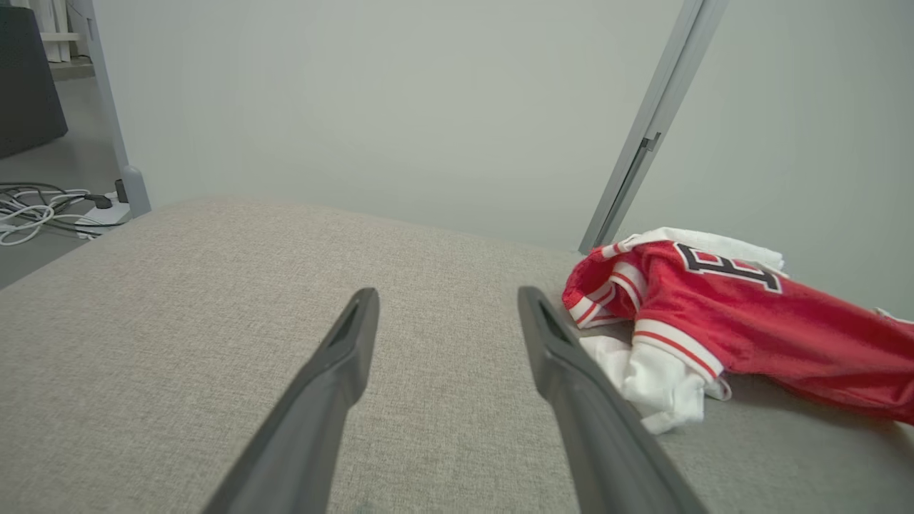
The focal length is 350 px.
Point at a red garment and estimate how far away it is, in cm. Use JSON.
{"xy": [718, 311], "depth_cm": 21.9}
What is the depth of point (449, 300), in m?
0.30
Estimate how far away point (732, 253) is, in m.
0.24
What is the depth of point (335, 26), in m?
0.58
